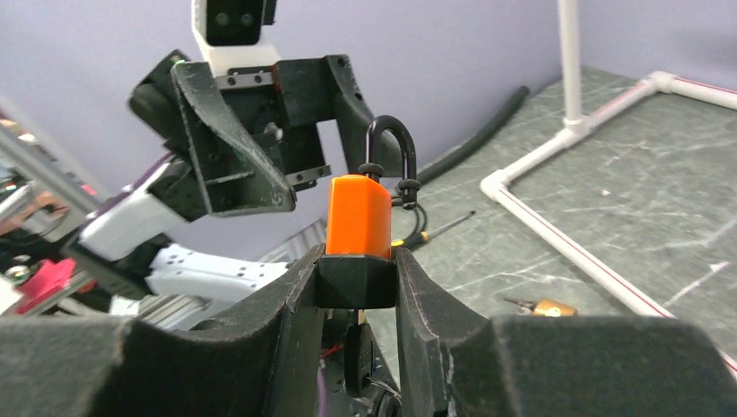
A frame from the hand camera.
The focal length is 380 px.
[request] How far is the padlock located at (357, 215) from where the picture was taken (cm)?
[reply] The camera is 11.9 cm from the padlock located at (357, 215).
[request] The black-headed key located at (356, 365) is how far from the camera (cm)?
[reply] 13.1 cm.
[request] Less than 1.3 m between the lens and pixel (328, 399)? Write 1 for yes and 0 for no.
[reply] 1
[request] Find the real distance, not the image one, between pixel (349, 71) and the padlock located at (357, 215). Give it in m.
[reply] 0.214 m or so.
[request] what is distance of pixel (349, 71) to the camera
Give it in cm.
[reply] It's roughly 30.1 cm from the lens.
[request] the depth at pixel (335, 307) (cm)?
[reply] Roughly 11.6 cm from the viewpoint.
